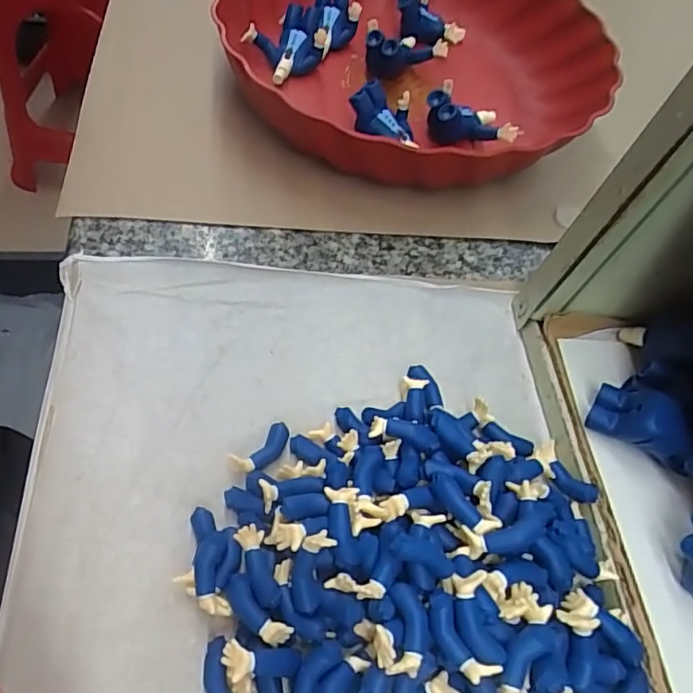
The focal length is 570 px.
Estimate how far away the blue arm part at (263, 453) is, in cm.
24.0
